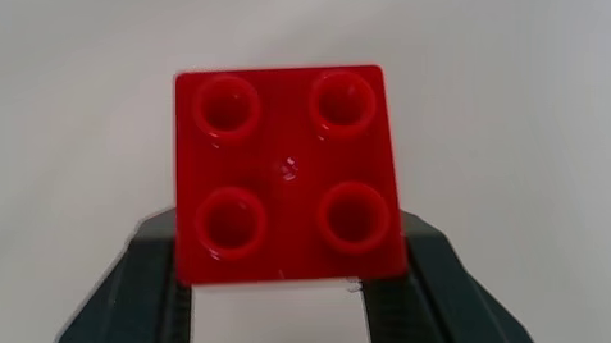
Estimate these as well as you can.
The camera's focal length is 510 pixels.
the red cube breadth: 31 mm
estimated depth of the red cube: 71 mm
